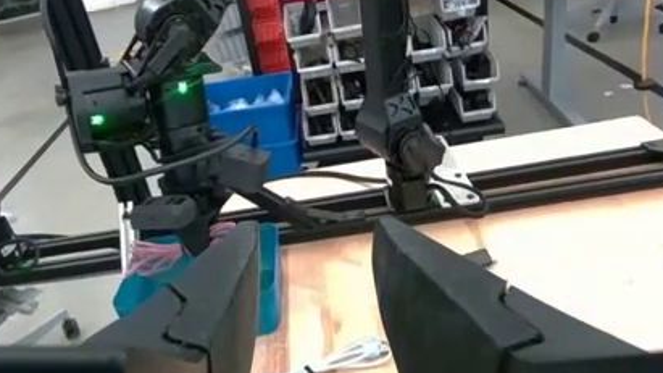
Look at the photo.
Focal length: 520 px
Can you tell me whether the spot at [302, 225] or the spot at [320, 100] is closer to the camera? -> Closer: the spot at [302, 225]
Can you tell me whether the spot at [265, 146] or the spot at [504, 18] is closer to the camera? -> Closer: the spot at [265, 146]
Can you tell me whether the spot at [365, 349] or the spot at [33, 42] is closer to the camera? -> Closer: the spot at [365, 349]
